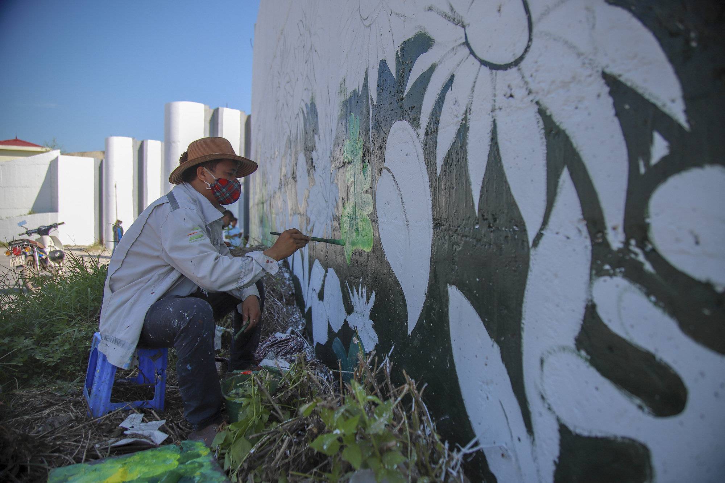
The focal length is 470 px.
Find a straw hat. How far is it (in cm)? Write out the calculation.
Pixel: (208, 154)
Endpoints: (179, 159), (255, 162)
Size in pixels = sqrt((255 - 179)**2 + (162 - 159)**2) = 76 px
Real size ~ 34.4 cm
Depth = focal length * real size / size in pixels = 470 * 34.4 / 76 = 212.7 cm
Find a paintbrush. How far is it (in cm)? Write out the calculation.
Pixel: (318, 239)
Endpoints: (269, 232), (344, 243)
Size in pixels = sqrt((344 - 269)**2 + (243 - 232)**2) = 76 px
Real size ~ 31.8 cm
Depth = focal length * real size / size in pixels = 470 * 31.8 / 76 = 196.7 cm
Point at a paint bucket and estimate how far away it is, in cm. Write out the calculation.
Pixel: (243, 388)
Endpoints: (226, 402), (275, 367)
Size in pixels = sqrt((275 - 226)**2 + (402 - 367)**2) = 60 px
Real size ~ 21.1 cm
Depth = focal length * real size / size in pixels = 470 * 21.1 / 60 = 165.3 cm
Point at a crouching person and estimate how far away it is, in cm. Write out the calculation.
Pixel: (190, 281)
Endpoints: (190, 438), (207, 138)
Size in pixels = sqrt((207 - 190)**2 + (438 - 138)**2) = 300 px
Real size ~ 116.3 cm
Depth = focal length * real size / size in pixels = 470 * 116.3 / 300 = 182.2 cm
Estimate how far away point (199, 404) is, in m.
1.686
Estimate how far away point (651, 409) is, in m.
0.820
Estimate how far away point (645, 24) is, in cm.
81.4
